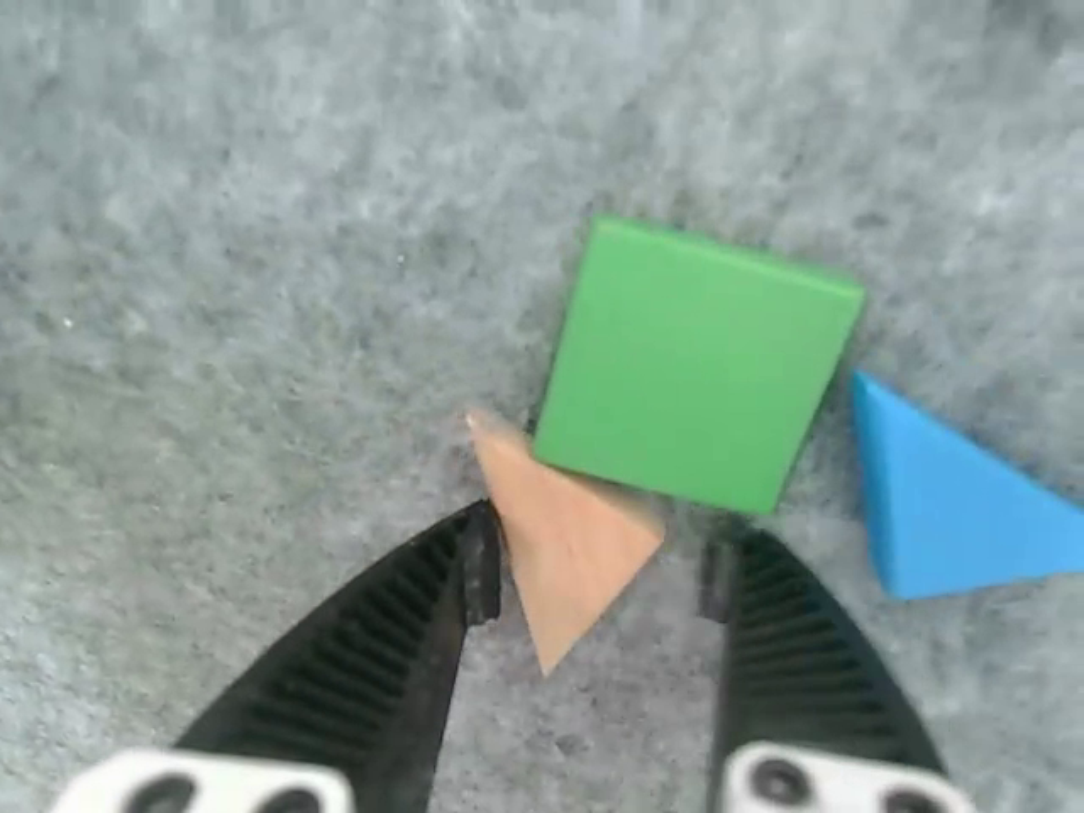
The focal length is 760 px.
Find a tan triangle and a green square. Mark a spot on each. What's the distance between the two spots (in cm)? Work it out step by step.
Tan triangle: at (573, 539), depth: about 11.7 cm
Green square: at (695, 365), depth: about 10.5 cm
Gap in the image plane: about 3.1 cm
Depth gap = 11.7 - 10.5 = 1.2 cm
Distance = sqrt(gap in the image plane^2 + depth gap^2) = sqrt(3.1^2 + 1.2^2) = 3.3 cm
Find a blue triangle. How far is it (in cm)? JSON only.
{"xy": [940, 500], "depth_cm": 10.8}
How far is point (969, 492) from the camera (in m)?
0.107
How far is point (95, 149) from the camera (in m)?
0.108
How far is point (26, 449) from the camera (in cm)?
13.0
